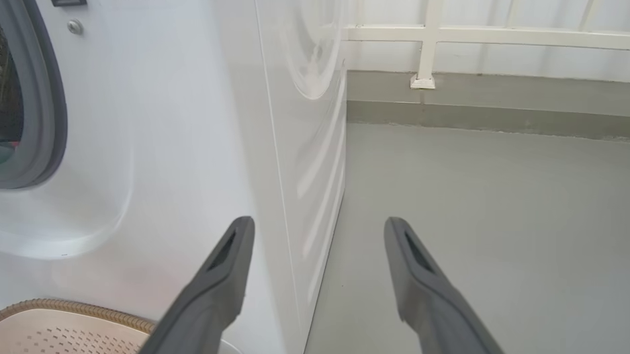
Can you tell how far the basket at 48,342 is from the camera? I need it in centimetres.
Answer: 38.8 cm
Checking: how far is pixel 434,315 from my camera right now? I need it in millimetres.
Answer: 70 mm
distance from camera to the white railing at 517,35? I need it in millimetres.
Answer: 864 mm
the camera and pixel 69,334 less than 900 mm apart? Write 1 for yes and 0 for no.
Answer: 1
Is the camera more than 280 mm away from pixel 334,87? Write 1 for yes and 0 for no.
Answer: 1
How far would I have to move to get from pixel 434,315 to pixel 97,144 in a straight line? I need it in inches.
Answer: 9.7 in
